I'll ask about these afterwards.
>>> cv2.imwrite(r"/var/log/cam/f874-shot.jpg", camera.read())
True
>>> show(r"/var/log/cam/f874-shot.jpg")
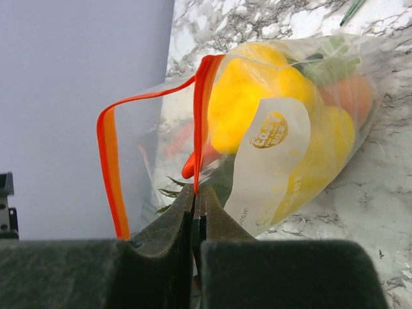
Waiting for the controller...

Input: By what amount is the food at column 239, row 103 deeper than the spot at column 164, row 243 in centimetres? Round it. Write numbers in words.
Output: eleven centimetres
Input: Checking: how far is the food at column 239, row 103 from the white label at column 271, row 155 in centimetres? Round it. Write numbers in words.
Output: four centimetres
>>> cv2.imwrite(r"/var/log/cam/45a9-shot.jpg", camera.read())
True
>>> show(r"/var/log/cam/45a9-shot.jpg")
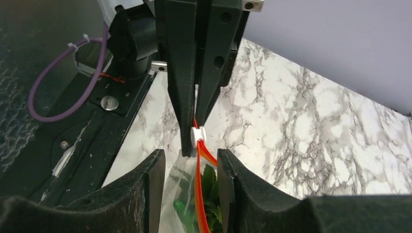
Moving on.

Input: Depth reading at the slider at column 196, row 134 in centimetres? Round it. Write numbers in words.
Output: nineteen centimetres
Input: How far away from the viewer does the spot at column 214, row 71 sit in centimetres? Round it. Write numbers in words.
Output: nineteen centimetres
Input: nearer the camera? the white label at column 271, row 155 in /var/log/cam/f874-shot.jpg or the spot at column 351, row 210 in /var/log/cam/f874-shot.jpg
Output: the white label at column 271, row 155 in /var/log/cam/f874-shot.jpg
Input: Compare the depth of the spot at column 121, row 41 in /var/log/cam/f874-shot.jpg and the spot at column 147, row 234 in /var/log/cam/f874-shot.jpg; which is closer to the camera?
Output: the spot at column 147, row 234 in /var/log/cam/f874-shot.jpg
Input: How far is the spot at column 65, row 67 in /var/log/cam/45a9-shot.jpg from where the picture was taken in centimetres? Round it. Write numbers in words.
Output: forty-four centimetres
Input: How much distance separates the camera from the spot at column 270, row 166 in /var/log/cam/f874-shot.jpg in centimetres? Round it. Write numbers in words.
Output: seventeen centimetres
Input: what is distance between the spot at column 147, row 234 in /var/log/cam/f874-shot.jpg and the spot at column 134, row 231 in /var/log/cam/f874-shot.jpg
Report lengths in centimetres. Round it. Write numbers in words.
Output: seventy-six centimetres
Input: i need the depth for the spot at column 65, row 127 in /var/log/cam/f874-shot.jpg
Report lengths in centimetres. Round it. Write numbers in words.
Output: sixty-seven centimetres
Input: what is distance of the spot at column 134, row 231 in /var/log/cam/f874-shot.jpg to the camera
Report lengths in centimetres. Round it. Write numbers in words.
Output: seventy-nine centimetres
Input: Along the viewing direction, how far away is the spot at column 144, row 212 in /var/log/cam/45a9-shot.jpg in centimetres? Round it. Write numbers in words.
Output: nine centimetres
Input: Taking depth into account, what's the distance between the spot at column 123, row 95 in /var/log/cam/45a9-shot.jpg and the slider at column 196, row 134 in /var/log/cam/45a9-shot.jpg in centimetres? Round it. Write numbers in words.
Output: thirty centimetres
